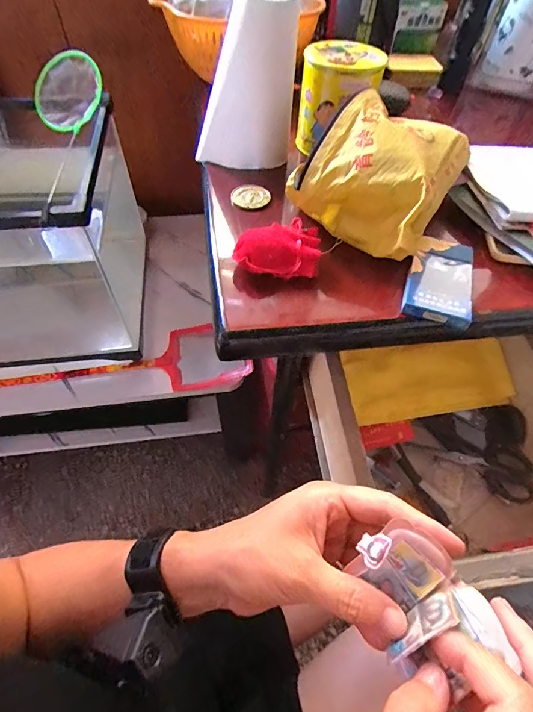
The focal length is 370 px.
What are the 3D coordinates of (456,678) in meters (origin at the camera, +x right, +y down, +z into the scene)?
(0.094, 0.160, 0.185)

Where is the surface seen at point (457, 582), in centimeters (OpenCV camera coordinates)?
(10.9, 13.0, 21.3)

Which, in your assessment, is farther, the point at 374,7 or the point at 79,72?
the point at 79,72

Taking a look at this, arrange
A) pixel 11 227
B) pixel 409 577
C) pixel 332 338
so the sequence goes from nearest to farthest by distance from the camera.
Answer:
pixel 409 577
pixel 332 338
pixel 11 227

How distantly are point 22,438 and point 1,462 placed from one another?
17.9cm

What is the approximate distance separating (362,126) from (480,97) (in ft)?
1.61

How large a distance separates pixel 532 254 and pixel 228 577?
1.256 feet

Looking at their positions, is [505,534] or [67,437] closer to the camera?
[505,534]

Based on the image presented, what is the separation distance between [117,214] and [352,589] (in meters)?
0.71

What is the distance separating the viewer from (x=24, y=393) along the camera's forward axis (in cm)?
63.7

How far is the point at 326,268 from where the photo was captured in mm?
368

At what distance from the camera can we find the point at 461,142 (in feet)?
1.23

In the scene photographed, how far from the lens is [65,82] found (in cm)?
56.3

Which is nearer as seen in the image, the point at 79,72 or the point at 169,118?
the point at 79,72

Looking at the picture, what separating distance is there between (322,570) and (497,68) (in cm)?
76.6

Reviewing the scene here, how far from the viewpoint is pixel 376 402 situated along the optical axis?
44.0 centimetres

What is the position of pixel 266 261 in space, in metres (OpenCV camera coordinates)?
(0.000, -0.084, 0.328)

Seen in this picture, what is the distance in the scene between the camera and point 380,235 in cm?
34.7

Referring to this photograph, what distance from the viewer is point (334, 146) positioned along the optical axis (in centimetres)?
33.3

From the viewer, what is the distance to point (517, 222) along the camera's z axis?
0.37 meters

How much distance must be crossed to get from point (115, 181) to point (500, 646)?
0.74 m

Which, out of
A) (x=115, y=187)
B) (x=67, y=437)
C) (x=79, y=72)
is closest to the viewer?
(x=79, y=72)

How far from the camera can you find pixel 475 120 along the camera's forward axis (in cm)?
65.8
